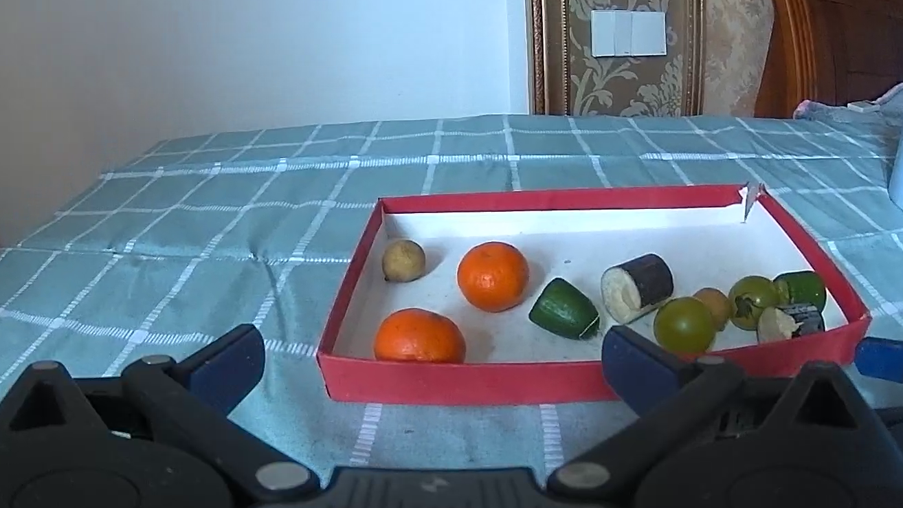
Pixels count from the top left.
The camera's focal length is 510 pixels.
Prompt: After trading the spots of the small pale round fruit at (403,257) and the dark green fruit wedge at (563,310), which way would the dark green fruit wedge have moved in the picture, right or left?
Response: left

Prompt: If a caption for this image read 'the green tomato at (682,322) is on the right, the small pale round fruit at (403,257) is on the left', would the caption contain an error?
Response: no

